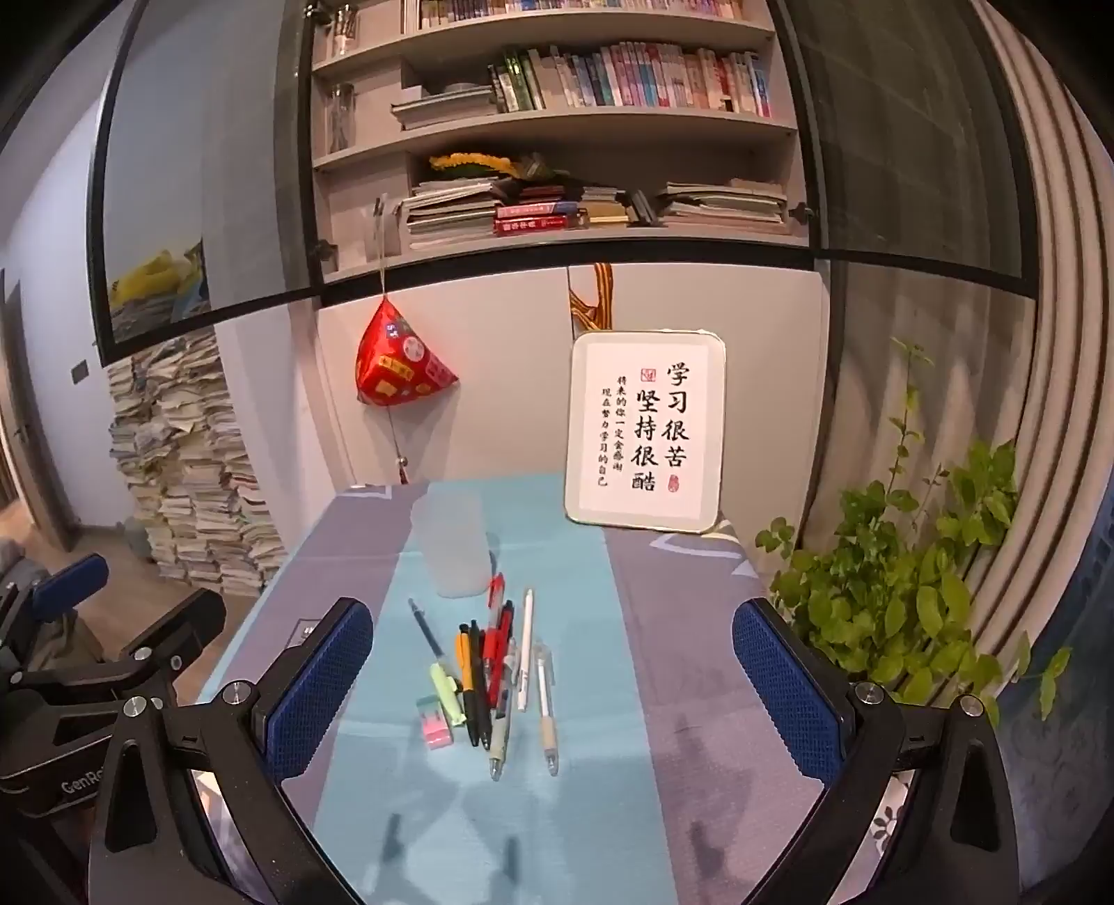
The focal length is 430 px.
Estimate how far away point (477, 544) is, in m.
0.418
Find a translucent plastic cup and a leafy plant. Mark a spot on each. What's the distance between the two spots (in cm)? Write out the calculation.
Translucent plastic cup: pixel (446, 520), depth ≈ 38.9 cm
Leafy plant: pixel (883, 604), depth ≈ 48.2 cm
Difference in the image plane ≈ 61.4 cm
Depth difference = 48.2 - 38.9 = 9.3 cm
Straight-line distance = sqrt(difference in the image plane^2 + depth difference^2) = sqrt(61.4^2 + 9.3^2) = 62.1 cm
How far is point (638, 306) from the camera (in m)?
0.736
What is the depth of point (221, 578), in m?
1.158
